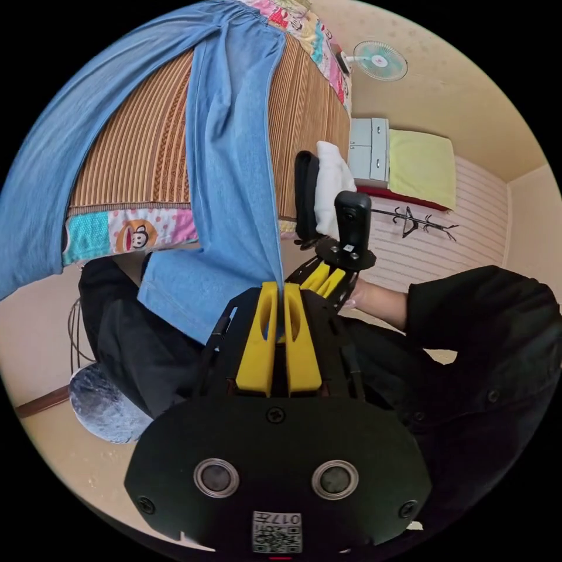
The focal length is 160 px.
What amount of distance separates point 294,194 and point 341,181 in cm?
22.4

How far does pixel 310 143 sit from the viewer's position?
0.500m

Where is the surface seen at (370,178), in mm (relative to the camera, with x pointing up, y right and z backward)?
(1258, 1017, -1528)

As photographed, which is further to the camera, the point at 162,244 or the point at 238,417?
the point at 162,244

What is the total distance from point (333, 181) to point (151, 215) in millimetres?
595

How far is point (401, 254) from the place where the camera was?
1957mm

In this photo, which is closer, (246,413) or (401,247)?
(246,413)

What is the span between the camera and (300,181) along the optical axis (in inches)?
20.26

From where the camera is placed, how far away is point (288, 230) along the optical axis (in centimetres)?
61.4

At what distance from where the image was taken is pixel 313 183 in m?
0.530

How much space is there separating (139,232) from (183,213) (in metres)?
0.091

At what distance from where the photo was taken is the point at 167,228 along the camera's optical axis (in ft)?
0.840

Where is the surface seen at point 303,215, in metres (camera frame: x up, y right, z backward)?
(0.263, 0.074, -0.583)

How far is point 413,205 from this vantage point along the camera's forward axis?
5.335 ft

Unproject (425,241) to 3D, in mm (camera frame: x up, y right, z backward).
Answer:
(607, 1918, -1699)

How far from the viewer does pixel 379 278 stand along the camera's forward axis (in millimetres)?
2276

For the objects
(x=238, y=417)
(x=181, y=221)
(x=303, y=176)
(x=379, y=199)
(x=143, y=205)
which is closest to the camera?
(x=238, y=417)

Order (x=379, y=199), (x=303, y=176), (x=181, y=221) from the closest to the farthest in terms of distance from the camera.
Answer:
(x=181, y=221), (x=303, y=176), (x=379, y=199)

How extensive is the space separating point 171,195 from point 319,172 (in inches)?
20.21

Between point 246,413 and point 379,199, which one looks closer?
point 246,413

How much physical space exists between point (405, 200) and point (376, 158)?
27.05 inches

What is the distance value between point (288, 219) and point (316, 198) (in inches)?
5.23

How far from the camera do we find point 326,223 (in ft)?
1.950
